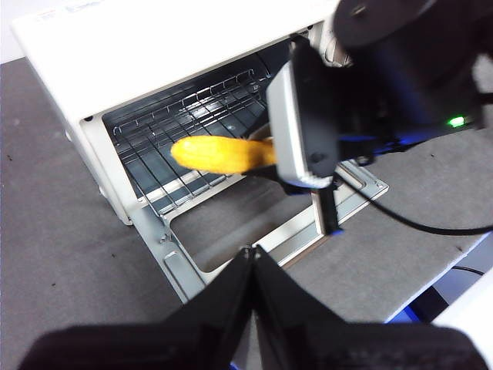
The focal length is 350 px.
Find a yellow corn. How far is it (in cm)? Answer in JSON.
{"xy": [218, 154], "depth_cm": 26.9}
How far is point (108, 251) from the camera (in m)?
0.443
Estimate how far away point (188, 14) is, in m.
0.393
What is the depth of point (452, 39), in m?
0.175
